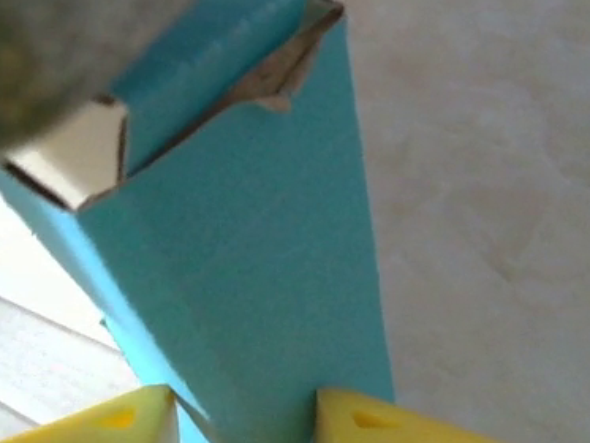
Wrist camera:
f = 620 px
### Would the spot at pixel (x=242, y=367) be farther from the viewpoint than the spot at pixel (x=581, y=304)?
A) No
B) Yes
A

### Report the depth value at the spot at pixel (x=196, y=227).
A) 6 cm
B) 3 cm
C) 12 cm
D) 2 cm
A

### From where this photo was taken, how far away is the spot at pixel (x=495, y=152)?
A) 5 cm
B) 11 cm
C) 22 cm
C

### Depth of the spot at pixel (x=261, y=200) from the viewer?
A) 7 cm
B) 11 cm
A

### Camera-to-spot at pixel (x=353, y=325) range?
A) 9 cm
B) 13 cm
A

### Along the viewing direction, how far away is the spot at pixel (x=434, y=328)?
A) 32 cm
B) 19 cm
B

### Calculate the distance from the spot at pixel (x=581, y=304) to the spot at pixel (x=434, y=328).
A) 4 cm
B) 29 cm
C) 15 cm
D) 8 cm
A

